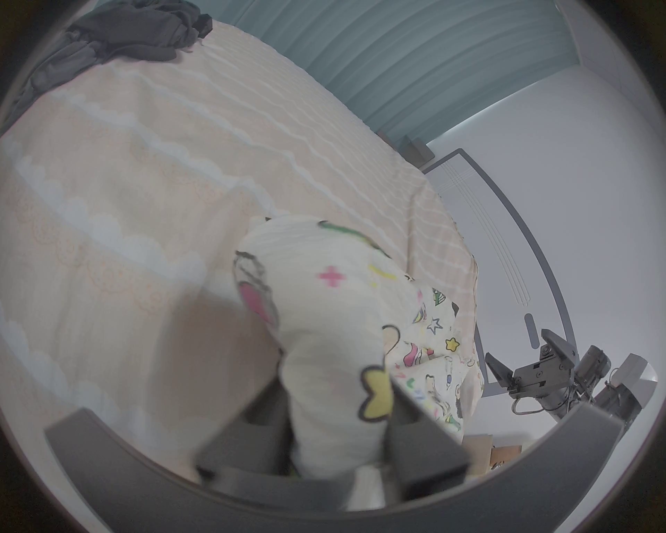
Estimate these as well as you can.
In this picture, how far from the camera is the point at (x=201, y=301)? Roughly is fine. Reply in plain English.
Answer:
The estimated depth of the point at (x=201, y=301) from the camera is 8cm.
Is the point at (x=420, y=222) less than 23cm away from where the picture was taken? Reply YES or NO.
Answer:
NO
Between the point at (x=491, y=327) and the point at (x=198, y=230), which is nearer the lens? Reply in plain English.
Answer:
In the comparison between the point at (x=198, y=230) and the point at (x=491, y=327), the closer to the camera is the point at (x=198, y=230).
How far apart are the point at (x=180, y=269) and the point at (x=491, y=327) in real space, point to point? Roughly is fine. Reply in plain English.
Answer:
Going straight from the point at (x=180, y=269) to the point at (x=491, y=327) covers 100cm.
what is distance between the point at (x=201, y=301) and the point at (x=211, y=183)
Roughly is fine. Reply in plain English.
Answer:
A string stretched from the point at (x=201, y=301) to the point at (x=211, y=183) would measure 8cm.
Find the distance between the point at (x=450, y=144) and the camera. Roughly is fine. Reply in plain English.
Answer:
In camera coordinates, the point at (x=450, y=144) has a depth of 109cm.
